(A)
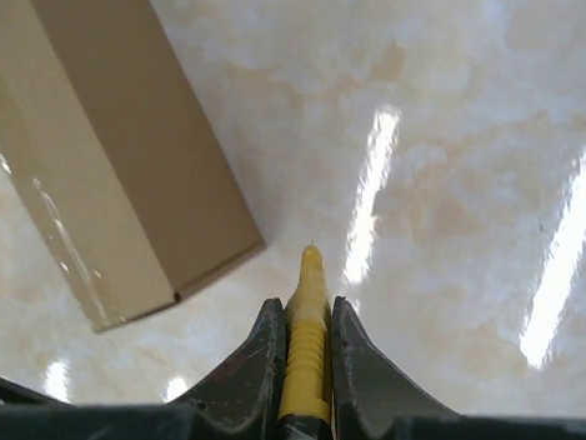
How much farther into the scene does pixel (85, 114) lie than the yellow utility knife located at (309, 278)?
Taking the yellow utility knife located at (309, 278) as the reference, pixel (85, 114) is farther away by 2.1 in.

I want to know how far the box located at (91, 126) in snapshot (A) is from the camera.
The range from the camera to the box located at (91, 126) in snapshot (A) is 8.0 in.

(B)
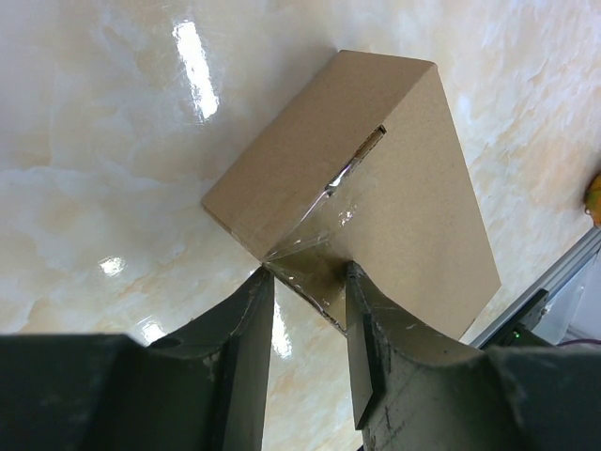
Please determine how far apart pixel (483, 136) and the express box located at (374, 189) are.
The estimated distance from the express box located at (374, 189) to pixel (483, 136) is 6.9 in.

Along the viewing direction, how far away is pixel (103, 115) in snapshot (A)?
The distance from the camera to pixel (103, 115) in snapshot (A) is 8.3 in.

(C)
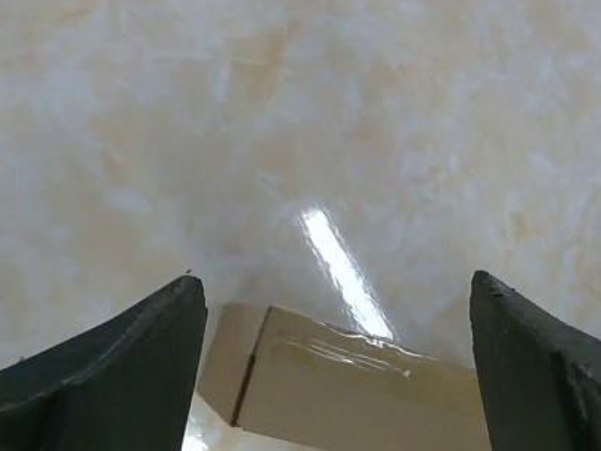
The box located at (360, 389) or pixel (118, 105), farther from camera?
In terms of distance to the camera, between the box located at (360, 389) and pixel (118, 105) the larger belongs to pixel (118, 105).

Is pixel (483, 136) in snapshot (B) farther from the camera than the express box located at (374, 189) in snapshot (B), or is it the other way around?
Looking at pixel (483, 136) in snapshot (B) and the express box located at (374, 189) in snapshot (B), the one further back is pixel (483, 136) in snapshot (B).

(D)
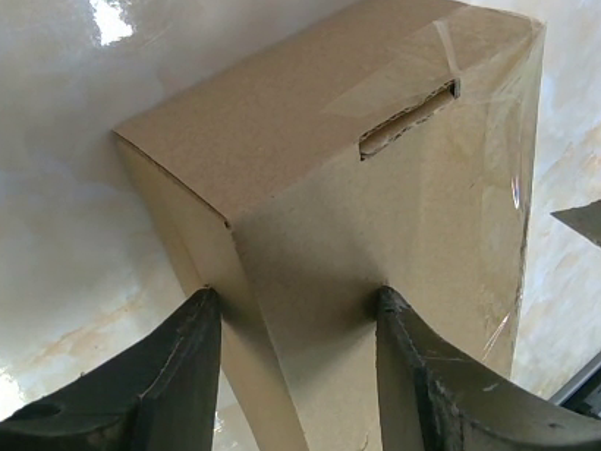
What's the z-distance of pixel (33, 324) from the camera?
The depth of pixel (33, 324) is 5.5 in.

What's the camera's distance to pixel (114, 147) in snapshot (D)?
Relative to the camera, pixel (114, 147) in snapshot (D) sits at a depth of 5.3 in.

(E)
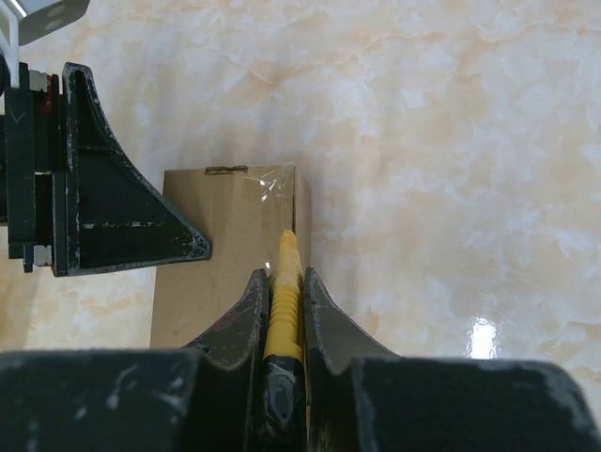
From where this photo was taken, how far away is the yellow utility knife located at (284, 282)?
The distance between the lens and the yellow utility knife located at (284, 282) is 5.0 in.

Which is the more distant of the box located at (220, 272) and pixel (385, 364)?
Measured from the camera, the farther of the box located at (220, 272) and pixel (385, 364) is the box located at (220, 272).

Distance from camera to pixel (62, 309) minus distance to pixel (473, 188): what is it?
Along the optical axis, pixel (62, 309) is offset behind pixel (473, 188) by 2.1 in.

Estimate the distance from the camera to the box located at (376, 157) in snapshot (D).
The distance from the camera to the box located at (376, 157) in snapshot (D) is 4.5 in.

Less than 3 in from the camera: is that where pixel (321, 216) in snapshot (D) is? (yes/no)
No

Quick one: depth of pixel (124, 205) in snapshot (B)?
Pixel (124, 205) in snapshot (B) has a depth from the camera of 5.3 in.

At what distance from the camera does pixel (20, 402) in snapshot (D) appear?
Pixel (20, 402) in snapshot (D) is at a depth of 5.8 in.

